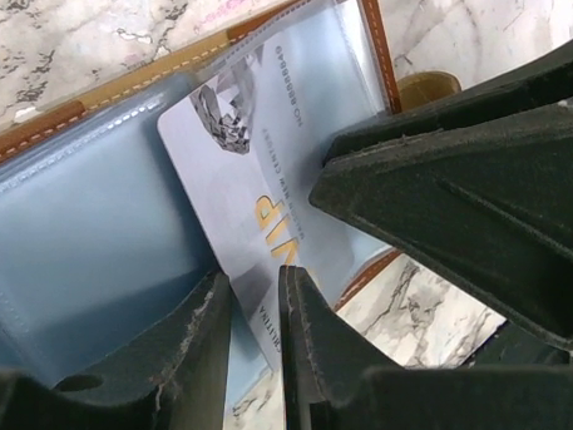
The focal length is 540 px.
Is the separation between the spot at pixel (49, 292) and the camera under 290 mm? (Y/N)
Y
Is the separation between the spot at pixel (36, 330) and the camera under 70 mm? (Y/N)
N
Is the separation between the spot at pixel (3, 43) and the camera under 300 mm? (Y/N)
Y
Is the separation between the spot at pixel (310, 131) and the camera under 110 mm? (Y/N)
N
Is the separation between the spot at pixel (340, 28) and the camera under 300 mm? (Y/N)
Y
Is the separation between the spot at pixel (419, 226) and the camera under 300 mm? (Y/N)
Y
